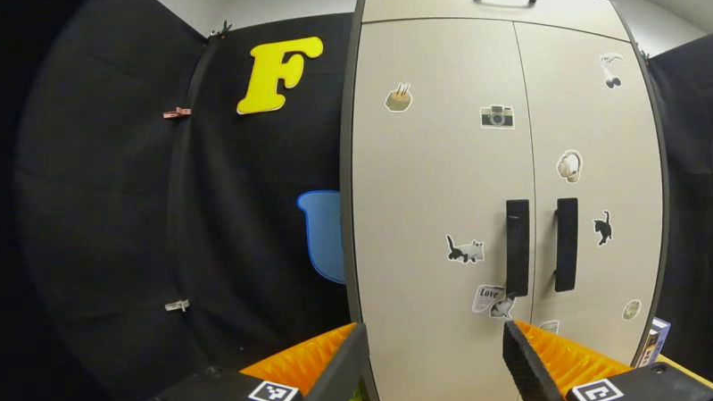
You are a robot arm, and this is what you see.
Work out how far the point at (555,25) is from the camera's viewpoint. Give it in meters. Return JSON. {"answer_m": 0.308}
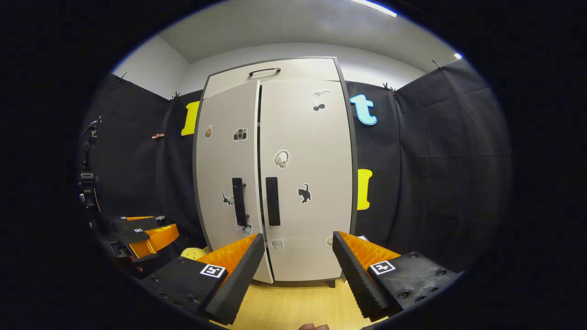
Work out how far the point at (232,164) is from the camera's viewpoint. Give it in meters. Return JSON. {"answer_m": 0.393}
